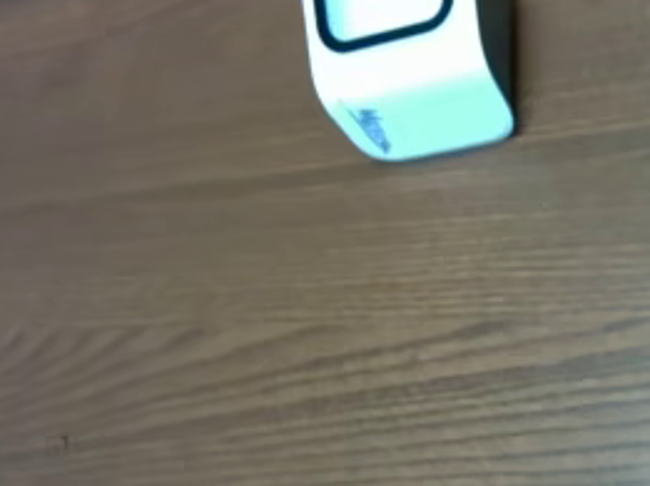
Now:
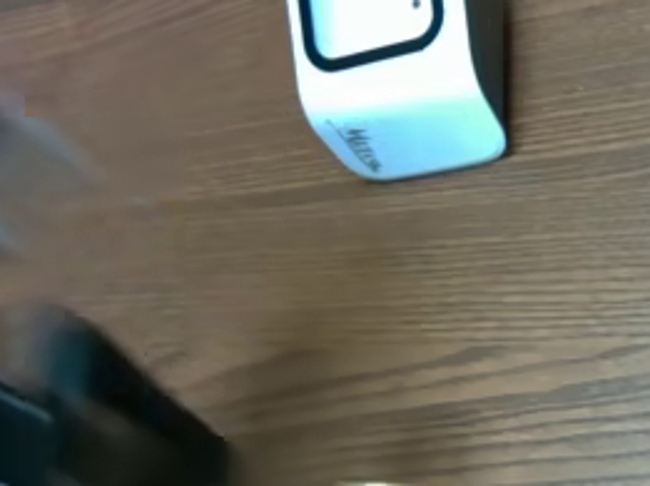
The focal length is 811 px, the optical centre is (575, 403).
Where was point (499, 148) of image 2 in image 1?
[507, 129]
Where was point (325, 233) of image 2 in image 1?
[336, 213]
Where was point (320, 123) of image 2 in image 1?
[332, 104]
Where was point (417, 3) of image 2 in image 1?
out of view
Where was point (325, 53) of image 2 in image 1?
[337, 35]
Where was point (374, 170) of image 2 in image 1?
[385, 151]
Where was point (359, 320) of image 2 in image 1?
[371, 297]
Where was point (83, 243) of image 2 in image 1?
[99, 225]
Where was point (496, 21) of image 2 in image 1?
[504, 4]
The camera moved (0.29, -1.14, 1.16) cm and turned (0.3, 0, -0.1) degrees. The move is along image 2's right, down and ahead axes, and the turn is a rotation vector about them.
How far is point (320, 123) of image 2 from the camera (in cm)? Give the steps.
Match in image 1: (332, 104)
Lens distortion: small
With the camera's turn undone = (332, 104) rotated by (-0.3, 0, 0.1) degrees = (333, 108)
Shift in y = 108 - 123 = -15 px
Pixels from centre = 108 - 403 = -295 px
Depth = (focal length · move down - pixels from centre · move ahead) / shift = (811 · (-1.14) - (-295) · 1.16) / (-15) = (-924.54 - (-342.2)) / (-15) = -582.34 / (-15) = 38.8 cm
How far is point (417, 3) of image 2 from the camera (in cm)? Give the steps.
Match in image 1: out of view, so can't triangulate
Depth ≈ 35.4 cm
